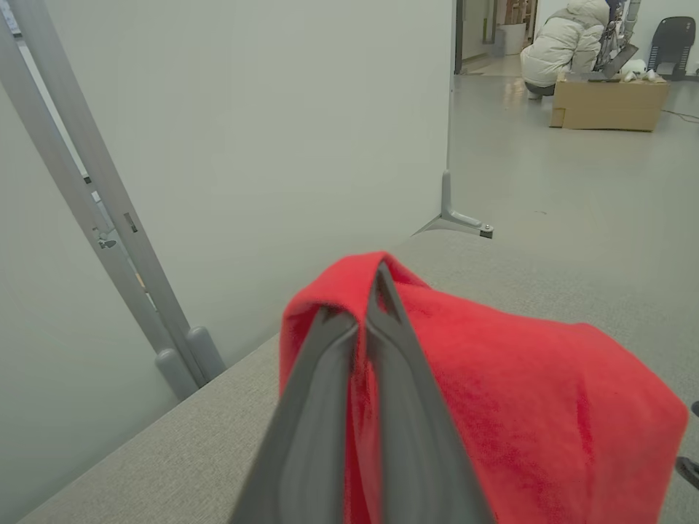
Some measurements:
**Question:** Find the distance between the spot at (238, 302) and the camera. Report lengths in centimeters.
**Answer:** That's 77.4 cm.

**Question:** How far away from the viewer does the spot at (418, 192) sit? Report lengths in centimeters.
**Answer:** Roughly 112.9 cm from the viewpoint.

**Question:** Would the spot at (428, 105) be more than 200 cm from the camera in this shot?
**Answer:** No

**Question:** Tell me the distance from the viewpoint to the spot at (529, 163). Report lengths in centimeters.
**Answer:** Approximately 203.9 cm.

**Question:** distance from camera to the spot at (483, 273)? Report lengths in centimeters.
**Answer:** It's roughly 58.1 cm from the lens.

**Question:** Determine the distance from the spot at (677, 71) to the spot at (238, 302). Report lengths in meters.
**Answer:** They're about 4.357 m apart.

